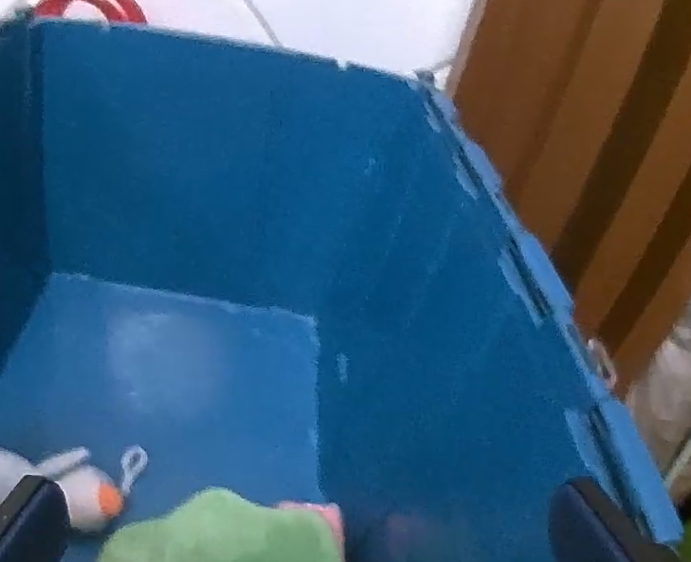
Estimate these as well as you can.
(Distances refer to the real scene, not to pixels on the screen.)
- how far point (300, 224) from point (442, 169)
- 23.7 cm.
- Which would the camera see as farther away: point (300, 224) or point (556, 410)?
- Point (300, 224).
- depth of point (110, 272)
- 61.7 cm.
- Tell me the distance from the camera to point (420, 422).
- 34.5 cm.
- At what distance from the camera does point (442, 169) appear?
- 40.4 cm.
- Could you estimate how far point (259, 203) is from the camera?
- 59.3 cm.
